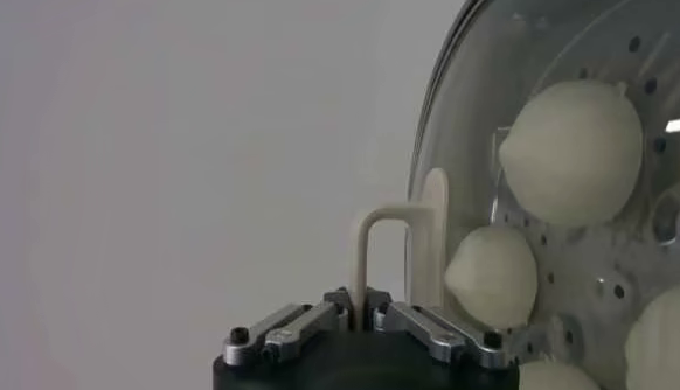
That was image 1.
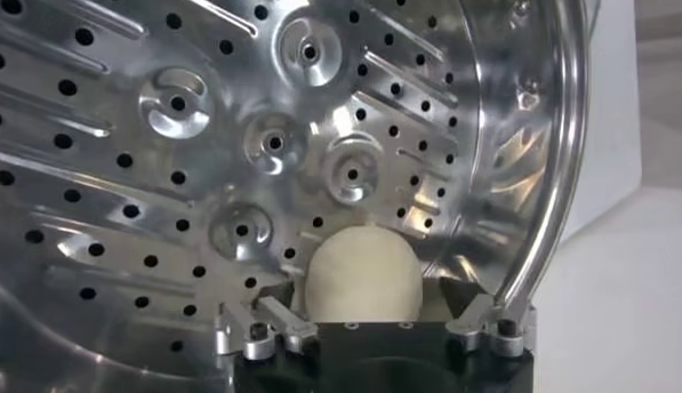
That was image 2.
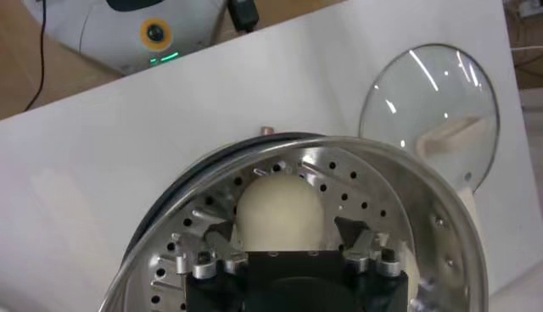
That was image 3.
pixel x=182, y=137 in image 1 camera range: 18.5 in
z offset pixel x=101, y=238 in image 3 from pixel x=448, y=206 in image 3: 4.9 in
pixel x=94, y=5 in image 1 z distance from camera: 17.7 in
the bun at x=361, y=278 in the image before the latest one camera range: 9.1 in
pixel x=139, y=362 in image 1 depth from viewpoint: 19.5 in
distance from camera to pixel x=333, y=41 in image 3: 15.9 in
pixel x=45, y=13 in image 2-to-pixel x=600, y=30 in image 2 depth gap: 12.7 in
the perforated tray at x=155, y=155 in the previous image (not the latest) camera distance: 7.3 in
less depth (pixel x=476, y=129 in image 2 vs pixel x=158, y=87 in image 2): pixel x=158, y=87 in image 2
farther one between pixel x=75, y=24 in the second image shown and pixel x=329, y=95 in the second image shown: pixel x=329, y=95 in the second image shown
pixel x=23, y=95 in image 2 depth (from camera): 6.2 in
